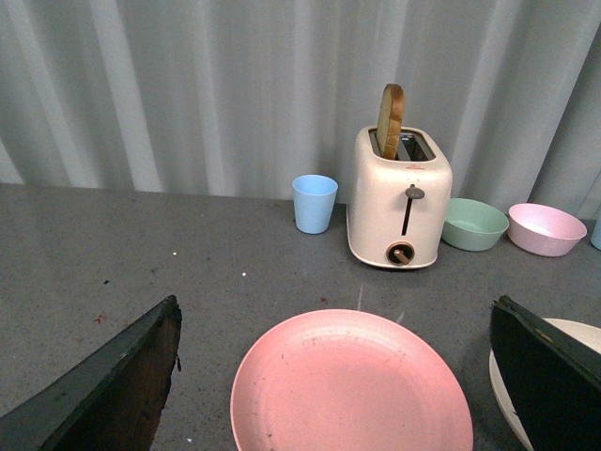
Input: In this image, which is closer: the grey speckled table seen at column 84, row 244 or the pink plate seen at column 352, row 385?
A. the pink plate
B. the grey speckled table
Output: A. the pink plate
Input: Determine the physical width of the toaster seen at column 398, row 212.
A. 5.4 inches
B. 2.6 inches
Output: A. 5.4 inches
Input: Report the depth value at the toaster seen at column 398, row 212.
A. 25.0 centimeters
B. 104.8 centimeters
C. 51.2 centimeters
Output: C. 51.2 centimeters
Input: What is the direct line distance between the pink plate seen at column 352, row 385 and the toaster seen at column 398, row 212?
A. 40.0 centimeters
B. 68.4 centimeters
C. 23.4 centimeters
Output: C. 23.4 centimeters
